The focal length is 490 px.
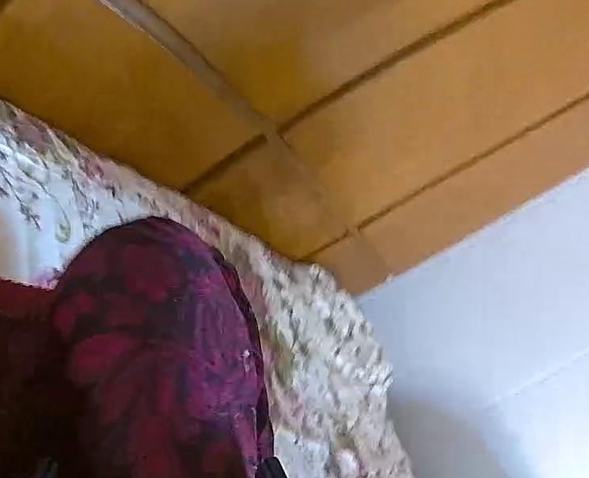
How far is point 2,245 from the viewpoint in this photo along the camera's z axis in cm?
26.9

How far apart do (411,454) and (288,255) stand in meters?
0.64

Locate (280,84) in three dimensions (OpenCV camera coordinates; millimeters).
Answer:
(-9, -192, 592)

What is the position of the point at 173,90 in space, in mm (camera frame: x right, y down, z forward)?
(-126, -171, 529)

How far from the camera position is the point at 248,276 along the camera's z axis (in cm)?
66.8

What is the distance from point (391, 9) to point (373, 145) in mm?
263

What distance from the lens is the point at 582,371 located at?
1.09 metres

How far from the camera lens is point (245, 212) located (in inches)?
31.57

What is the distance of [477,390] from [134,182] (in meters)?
1.03

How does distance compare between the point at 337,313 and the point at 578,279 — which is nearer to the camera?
the point at 337,313

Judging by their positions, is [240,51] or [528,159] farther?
[528,159]

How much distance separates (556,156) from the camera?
41.86 inches

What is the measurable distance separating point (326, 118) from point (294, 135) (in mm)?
53

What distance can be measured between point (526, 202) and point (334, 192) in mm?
685

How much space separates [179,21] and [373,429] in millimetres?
789

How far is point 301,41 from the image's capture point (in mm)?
547

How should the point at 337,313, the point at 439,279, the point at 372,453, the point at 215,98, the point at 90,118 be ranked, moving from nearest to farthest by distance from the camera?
the point at 90,118 < the point at 215,98 < the point at 372,453 < the point at 337,313 < the point at 439,279

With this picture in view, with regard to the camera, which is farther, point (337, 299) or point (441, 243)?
point (441, 243)

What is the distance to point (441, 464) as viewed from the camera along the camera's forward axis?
1.16 metres

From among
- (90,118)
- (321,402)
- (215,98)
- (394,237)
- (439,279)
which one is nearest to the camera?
(90,118)

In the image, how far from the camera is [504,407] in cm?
114.4

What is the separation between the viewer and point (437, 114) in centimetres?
77.2

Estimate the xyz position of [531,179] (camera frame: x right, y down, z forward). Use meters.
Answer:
(0.595, -0.172, 1.122)
